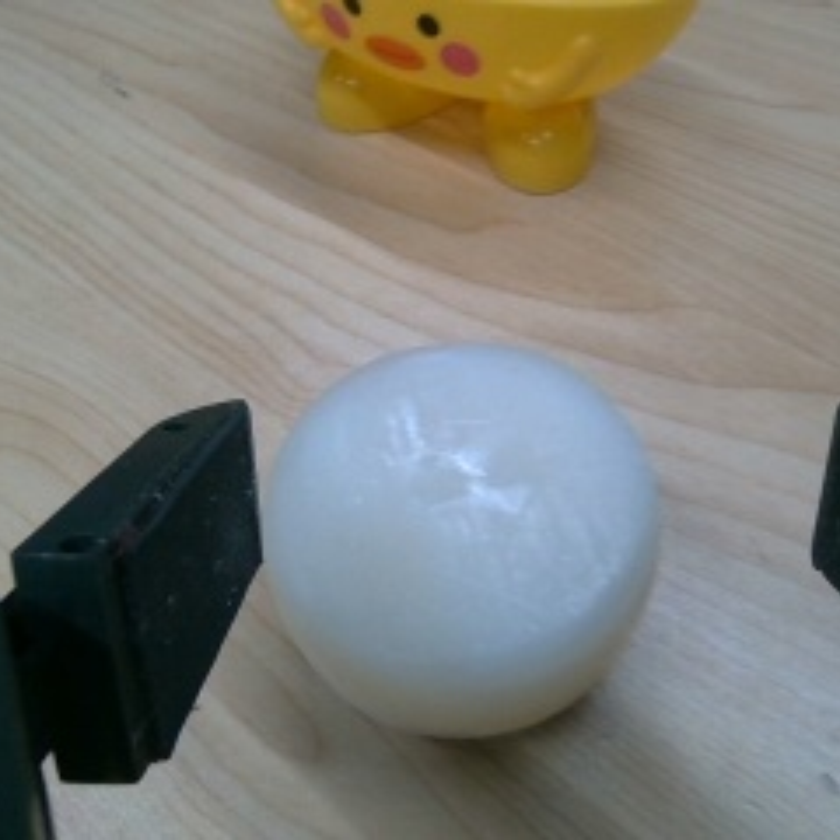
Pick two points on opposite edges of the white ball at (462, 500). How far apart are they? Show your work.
True span ≈ 6.4 cm
Edges: (462, 344), (462, 736)
Span in the image = 736 - 344 = 392 px
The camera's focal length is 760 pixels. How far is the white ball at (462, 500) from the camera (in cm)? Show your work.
Depth = focal length × true span / span in the image = 760 × 6.4 / 392 = 12.4 cm
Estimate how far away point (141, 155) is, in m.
0.226
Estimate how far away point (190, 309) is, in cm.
19.1
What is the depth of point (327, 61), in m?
0.220
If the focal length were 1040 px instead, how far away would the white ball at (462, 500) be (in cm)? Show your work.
Depth = focal length × true span / span in the image = 1040 × 6.4 / 392 = 17.0 cm
